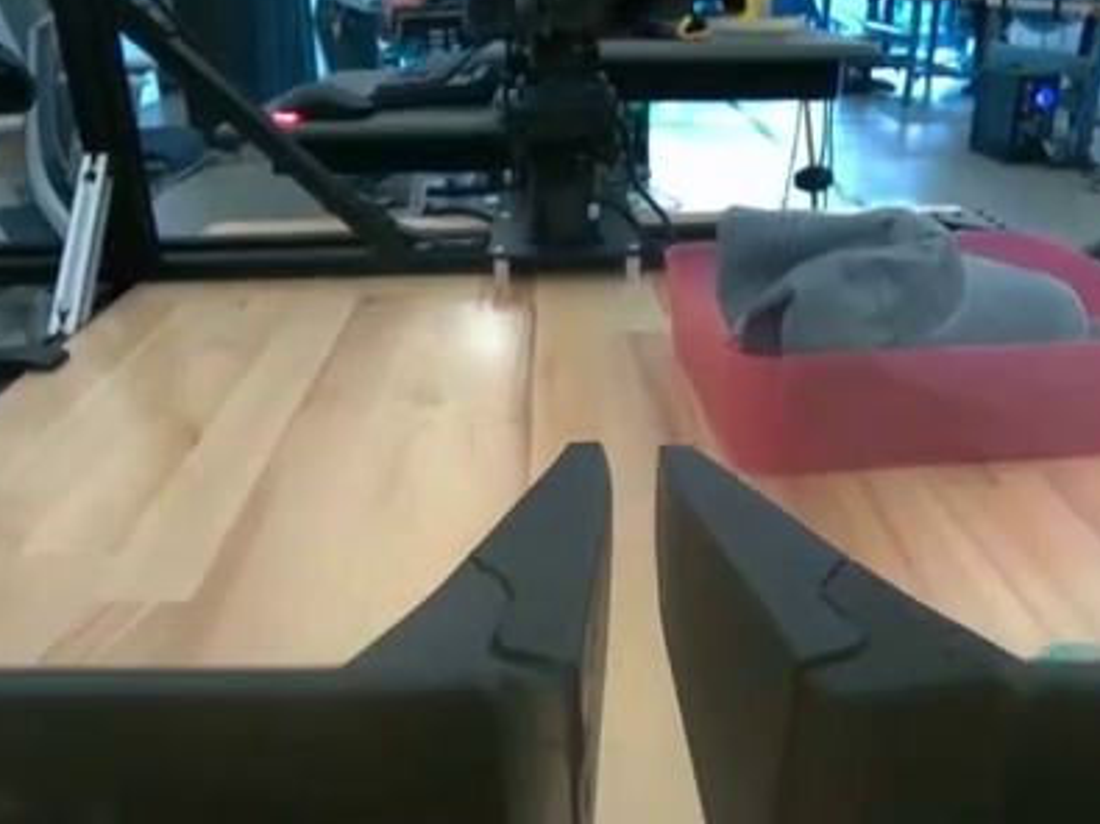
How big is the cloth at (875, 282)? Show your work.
Actual size ~ 18.1 cm
Endpoints: (719, 282), (1062, 282)
Size in the image = 1062 - 719 = 343 px
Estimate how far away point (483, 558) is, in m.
0.074
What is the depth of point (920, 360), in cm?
42.1
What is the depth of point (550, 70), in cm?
69.7
